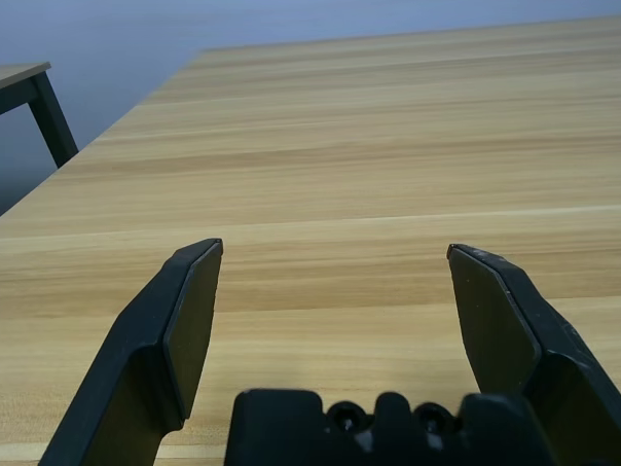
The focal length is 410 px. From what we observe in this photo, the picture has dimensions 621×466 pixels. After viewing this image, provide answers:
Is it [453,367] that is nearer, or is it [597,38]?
[453,367]

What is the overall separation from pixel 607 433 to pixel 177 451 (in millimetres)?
150

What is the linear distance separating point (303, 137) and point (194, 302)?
37.2 cm

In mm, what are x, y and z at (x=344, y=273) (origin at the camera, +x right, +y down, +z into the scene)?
(21, 24, 244)

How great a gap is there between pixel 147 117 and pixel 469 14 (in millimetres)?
702

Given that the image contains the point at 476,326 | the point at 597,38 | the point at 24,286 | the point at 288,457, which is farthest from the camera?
the point at 597,38

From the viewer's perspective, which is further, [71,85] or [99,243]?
[71,85]

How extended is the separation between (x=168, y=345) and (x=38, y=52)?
4.096ft

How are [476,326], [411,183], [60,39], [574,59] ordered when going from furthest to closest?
[60,39], [574,59], [411,183], [476,326]

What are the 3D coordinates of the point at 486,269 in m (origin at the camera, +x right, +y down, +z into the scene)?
(0.043, 0.009, 0.099)

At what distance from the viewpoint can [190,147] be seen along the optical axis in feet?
1.478

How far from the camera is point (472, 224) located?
0.894 feet

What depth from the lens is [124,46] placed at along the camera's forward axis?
0.982 meters

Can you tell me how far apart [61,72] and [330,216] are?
1.071m

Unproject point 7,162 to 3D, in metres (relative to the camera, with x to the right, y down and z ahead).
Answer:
(-0.940, -0.221, 1.247)

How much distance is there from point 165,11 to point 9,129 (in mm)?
641

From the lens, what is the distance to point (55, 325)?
22.7 centimetres

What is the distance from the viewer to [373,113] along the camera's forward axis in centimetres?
49.0

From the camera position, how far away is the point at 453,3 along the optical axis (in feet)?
2.786

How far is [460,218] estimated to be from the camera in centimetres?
28.0

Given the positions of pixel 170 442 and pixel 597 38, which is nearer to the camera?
pixel 170 442

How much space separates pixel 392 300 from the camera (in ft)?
0.721

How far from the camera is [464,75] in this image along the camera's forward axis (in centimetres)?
59.2
